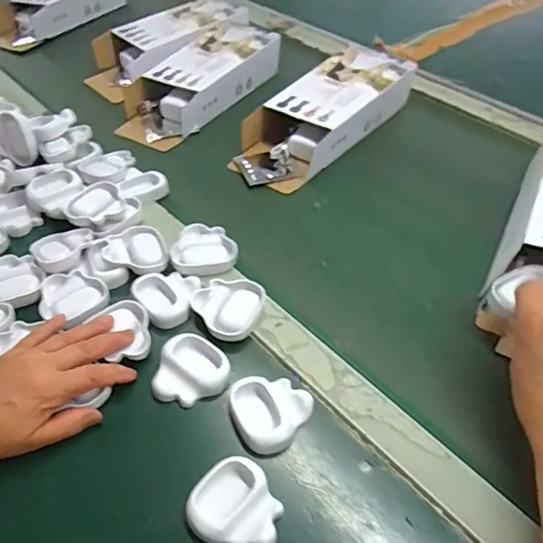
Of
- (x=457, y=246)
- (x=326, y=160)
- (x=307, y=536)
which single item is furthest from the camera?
(x=326, y=160)

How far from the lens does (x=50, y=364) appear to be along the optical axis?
367 mm

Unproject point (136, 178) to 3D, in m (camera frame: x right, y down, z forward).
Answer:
(-0.158, -0.106, 0.582)

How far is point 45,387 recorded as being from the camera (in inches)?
13.66

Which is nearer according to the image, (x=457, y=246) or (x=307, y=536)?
(x=307, y=536)

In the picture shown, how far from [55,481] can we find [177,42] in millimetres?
622

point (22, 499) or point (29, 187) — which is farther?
point (29, 187)

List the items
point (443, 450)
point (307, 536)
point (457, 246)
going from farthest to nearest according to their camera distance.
point (457, 246), point (443, 450), point (307, 536)

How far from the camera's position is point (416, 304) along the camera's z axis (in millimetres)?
475

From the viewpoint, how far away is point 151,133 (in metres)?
0.668

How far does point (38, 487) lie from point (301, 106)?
48.9 cm

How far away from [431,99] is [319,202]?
0.240 metres

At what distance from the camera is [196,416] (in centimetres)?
38.9

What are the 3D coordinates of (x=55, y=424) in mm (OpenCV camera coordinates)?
(-165, 116, 354)

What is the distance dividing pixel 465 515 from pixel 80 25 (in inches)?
37.16

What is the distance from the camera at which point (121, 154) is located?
0.601 m

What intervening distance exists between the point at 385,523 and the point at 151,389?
0.202 meters

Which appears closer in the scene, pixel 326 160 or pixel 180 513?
pixel 180 513

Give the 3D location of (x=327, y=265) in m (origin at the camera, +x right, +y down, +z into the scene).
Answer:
(0.053, -0.003, 0.516)

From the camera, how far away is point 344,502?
1.128 feet

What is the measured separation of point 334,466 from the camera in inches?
14.28

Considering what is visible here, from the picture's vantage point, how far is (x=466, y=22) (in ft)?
2.816

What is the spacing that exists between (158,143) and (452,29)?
0.482 m
